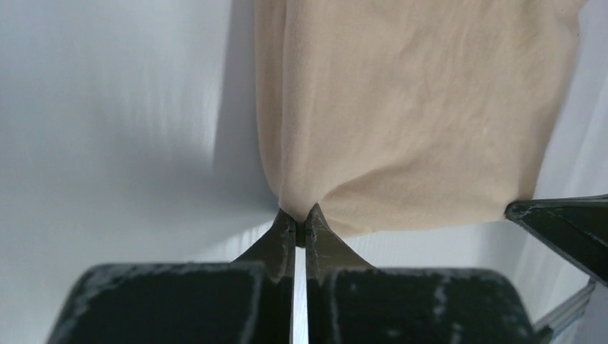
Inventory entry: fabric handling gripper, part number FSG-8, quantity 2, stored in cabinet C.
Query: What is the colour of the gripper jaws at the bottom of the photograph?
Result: The gripper jaws at the bottom of the photograph are black.
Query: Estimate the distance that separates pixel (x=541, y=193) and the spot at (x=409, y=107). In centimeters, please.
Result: 25.2
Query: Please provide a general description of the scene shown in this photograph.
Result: A piece of beige fabric is held at its edge by a dark two-jawed gripper in the foreground. Another dark, pointed tool reaches in from the right and touches a corner of the fabric. The background is a pale, out-of-focus surface.
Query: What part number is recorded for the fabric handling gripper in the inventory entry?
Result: The recorded part number is FSG-8.
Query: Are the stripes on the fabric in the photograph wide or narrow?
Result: The fabric does not have stripes; it appears plain.
